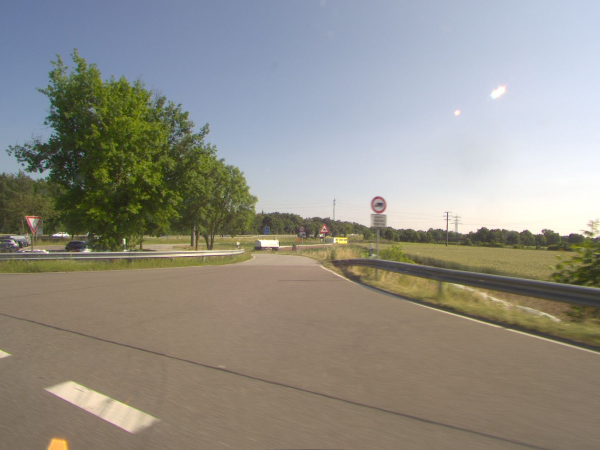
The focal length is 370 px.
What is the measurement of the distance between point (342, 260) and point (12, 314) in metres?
13.8

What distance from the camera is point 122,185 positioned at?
19655mm

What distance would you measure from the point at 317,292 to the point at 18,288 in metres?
8.33

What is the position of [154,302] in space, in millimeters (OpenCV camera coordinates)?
(-3203, 1640, 8150)

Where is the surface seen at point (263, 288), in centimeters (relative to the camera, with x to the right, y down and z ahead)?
(-103, 173, 1033)

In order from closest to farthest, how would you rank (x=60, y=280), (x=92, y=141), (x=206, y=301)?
(x=206, y=301) → (x=60, y=280) → (x=92, y=141)

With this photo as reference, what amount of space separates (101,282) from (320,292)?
7055 millimetres

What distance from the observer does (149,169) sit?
19243 millimetres

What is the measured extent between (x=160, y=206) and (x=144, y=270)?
7583mm

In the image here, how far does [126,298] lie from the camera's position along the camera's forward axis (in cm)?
869

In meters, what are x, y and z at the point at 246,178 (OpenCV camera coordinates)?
(-5.33, -4.51, 37.49)

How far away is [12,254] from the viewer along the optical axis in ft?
50.9

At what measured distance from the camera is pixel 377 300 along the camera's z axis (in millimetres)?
8670

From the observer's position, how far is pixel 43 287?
34.5 feet

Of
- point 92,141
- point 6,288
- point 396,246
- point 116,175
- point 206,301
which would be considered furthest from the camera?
point 396,246

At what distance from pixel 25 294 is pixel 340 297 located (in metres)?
7.93

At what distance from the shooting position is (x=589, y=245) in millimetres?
10471

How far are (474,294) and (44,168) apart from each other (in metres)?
20.5

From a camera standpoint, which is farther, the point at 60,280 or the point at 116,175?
the point at 116,175

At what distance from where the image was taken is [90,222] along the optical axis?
63.6 feet

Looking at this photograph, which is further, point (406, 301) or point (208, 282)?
point (208, 282)

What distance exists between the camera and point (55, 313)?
7041mm
